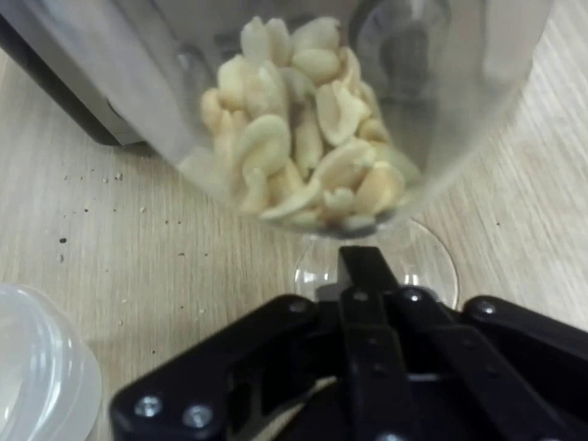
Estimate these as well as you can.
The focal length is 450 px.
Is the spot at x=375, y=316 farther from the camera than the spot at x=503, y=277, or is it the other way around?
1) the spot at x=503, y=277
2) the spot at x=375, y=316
1

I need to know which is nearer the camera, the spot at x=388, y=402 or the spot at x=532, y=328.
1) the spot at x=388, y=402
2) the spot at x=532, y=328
1

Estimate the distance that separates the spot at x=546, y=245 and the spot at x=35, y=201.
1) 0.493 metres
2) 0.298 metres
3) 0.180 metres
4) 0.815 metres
2

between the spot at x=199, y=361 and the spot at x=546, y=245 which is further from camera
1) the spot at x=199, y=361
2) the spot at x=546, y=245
2

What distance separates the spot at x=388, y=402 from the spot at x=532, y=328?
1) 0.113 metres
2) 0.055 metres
2

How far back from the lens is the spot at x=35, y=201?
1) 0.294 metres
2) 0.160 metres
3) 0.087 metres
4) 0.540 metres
1

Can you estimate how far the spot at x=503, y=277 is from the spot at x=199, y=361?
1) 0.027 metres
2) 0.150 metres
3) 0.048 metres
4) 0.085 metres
2

